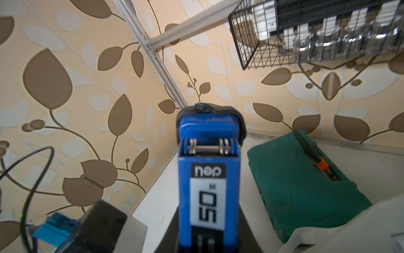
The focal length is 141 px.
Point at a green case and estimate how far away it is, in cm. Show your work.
Location: (306, 186)
Edges: (262, 199), (339, 169)
Size in the image = sqrt((339 - 262)**2 + (199 - 169)**2) = 83 px
Physical size ~ 20.0 cm
Depth = focal length * physical size / size in the image = 141 * 20.0 / 83 = 34.0 cm
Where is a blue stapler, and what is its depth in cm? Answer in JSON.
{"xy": [207, 175], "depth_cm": 5.3}
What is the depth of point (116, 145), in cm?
57.2
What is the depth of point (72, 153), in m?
0.468
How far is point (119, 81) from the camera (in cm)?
55.5
